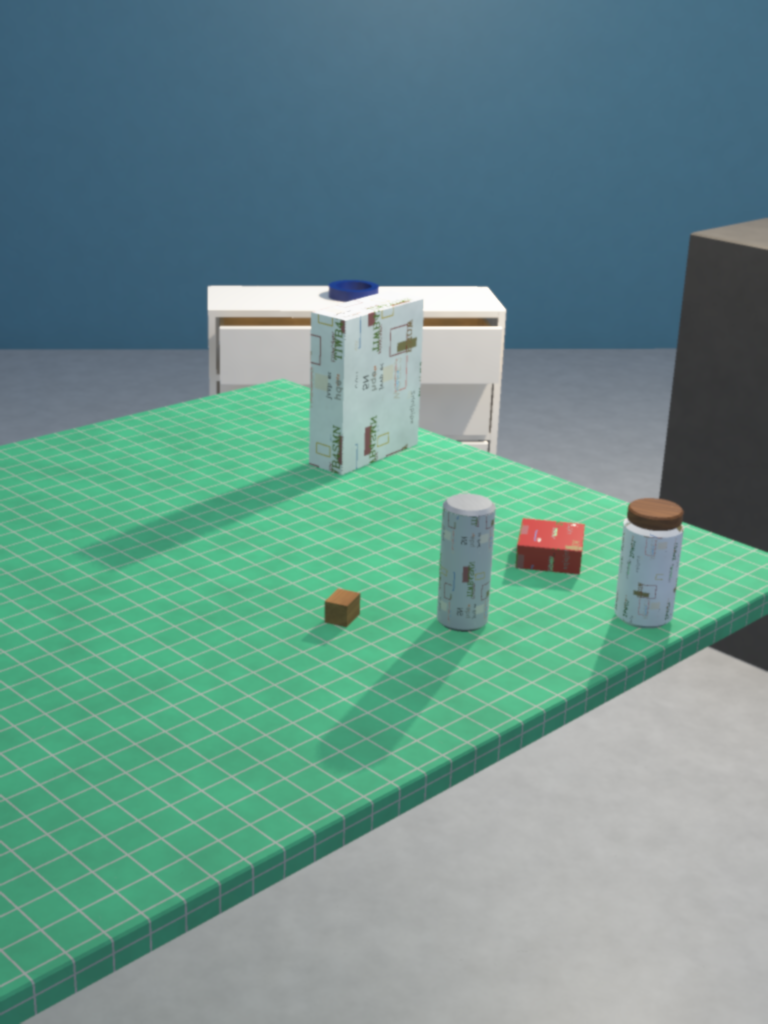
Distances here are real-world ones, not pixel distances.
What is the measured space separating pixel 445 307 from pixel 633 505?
1.52m

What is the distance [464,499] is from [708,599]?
314mm

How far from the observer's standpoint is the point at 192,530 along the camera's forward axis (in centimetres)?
162.5

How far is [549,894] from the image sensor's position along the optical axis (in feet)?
7.19

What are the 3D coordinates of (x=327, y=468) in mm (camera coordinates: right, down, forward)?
(-74, -57, 1820)

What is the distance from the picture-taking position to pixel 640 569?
4.596 ft

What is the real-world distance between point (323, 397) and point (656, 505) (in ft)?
1.77

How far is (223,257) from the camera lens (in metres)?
4.87

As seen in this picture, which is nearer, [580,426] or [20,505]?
[20,505]

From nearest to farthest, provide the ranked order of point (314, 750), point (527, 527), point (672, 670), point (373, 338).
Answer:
point (314, 750) → point (527, 527) → point (373, 338) → point (672, 670)

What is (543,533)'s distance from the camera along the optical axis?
1.58 metres

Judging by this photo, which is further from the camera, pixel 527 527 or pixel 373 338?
pixel 373 338

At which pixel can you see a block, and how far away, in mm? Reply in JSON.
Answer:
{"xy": [342, 608], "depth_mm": 1403}

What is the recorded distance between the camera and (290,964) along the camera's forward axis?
6.634 ft

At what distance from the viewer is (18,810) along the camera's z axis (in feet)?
3.61

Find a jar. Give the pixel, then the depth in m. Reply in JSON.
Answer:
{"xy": [649, 563], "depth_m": 1.395}

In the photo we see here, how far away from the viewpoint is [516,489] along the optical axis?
1.78 metres

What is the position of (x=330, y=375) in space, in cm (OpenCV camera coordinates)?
(-6.9, -17.5, 176.9)

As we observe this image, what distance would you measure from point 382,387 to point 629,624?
1.798 ft
